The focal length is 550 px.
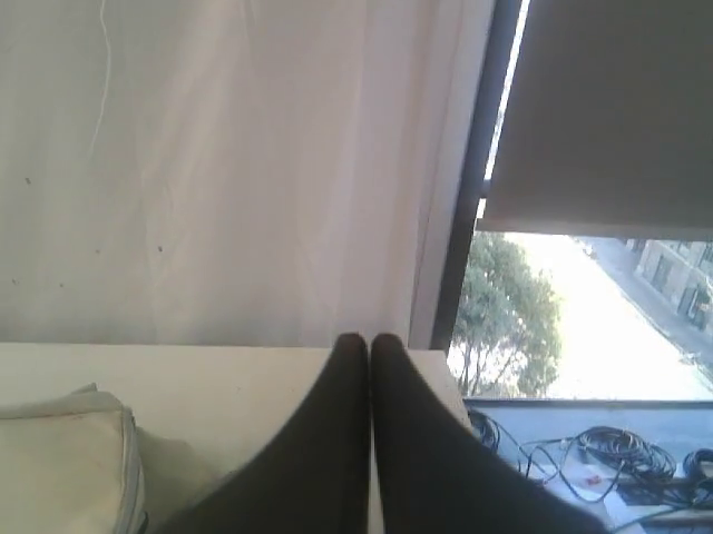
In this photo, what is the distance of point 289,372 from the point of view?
92.1 centimetres

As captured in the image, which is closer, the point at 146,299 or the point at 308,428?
the point at 308,428

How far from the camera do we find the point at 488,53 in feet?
2.834

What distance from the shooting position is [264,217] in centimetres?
87.6

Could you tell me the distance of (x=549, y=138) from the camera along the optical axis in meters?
1.059

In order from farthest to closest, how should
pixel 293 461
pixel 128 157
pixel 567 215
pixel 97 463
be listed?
pixel 567 215
pixel 128 157
pixel 97 463
pixel 293 461

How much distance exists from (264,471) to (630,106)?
113.4cm

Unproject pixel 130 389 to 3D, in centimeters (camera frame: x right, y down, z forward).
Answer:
(-33.9, 22.4, 83.7)

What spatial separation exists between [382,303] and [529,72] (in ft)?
1.588

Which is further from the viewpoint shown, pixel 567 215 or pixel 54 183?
pixel 567 215

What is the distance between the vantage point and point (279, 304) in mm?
969

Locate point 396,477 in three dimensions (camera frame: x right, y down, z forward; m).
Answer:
(0.005, 0.030, 0.071)

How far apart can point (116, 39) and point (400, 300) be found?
0.619m

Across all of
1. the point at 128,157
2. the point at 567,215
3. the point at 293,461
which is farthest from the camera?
the point at 567,215

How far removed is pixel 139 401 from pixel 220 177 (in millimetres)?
353

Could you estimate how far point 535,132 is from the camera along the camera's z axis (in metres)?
1.045

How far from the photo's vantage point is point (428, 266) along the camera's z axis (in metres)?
1.023

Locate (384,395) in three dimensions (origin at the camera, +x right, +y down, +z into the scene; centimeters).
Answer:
(0.5, 2.6, 9.2)

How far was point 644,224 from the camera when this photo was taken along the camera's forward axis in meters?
1.220

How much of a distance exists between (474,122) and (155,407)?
2.194 feet

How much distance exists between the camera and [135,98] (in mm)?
750

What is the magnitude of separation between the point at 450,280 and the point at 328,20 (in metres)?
0.539
